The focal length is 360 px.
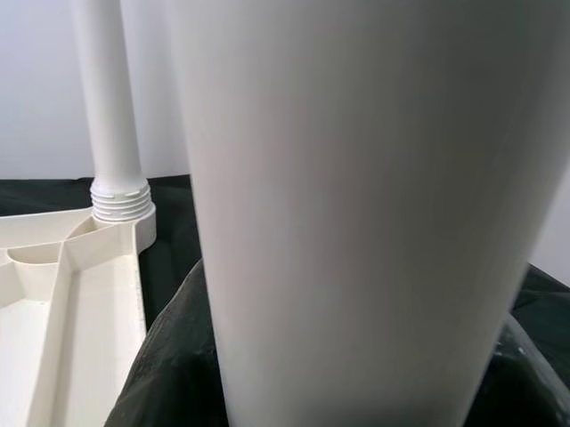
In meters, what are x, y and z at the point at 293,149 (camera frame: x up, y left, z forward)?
(0.007, -0.001, 0.043)

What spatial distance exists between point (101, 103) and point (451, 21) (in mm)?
377

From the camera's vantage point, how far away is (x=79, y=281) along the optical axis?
33.4 centimetres

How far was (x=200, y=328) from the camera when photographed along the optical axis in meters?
0.061

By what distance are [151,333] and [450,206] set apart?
51 mm

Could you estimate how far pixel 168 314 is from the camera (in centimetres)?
6.4

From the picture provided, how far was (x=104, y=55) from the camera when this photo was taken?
1.100 ft

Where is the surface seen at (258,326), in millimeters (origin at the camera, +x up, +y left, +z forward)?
(-18, 4, 55)

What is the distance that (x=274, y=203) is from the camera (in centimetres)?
4.7

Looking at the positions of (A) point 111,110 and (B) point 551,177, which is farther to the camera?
(A) point 111,110

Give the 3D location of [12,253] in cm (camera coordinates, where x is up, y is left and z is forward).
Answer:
(-3.9, 23.4, 30.9)

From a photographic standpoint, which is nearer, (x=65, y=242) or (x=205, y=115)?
(x=205, y=115)

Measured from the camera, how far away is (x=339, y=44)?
3.8 cm

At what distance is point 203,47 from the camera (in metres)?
0.044

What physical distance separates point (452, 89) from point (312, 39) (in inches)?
0.65

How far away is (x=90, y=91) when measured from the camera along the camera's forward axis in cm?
34.3

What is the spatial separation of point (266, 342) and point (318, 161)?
0.030 metres

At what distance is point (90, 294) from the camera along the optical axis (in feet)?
1.050

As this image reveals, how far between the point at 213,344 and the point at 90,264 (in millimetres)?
342

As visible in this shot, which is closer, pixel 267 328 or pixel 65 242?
pixel 267 328

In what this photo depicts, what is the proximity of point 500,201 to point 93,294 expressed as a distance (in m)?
0.349
